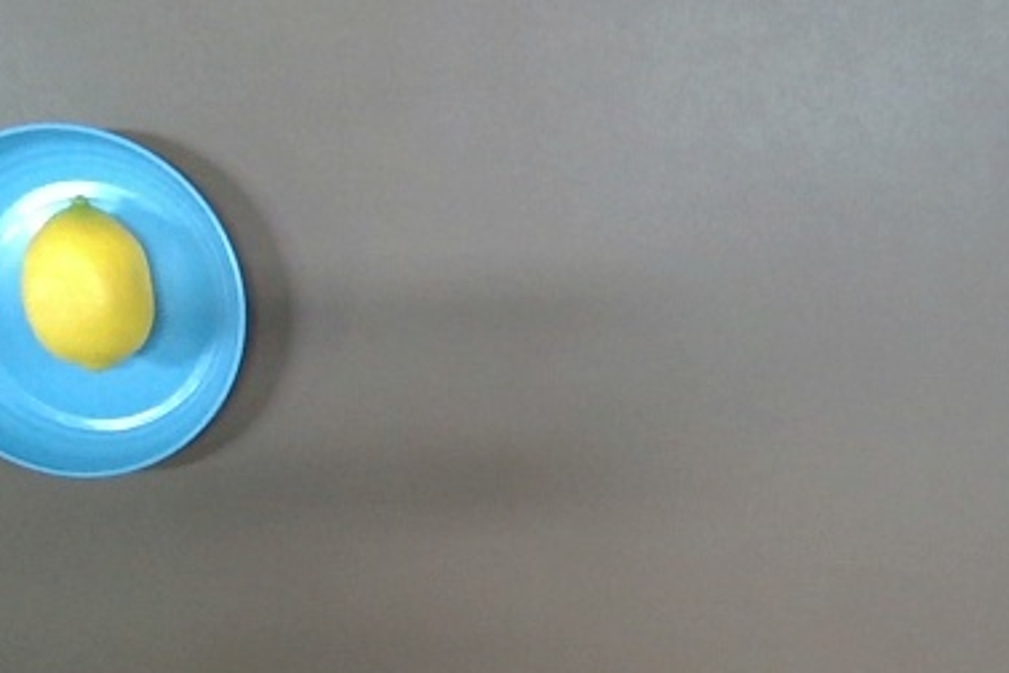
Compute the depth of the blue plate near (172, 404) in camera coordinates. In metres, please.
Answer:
0.594 m
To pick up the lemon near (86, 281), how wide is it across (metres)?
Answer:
0.077 m
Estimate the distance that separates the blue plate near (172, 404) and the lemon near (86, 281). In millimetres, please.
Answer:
93 mm
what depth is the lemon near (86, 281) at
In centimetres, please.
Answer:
53.0 cm
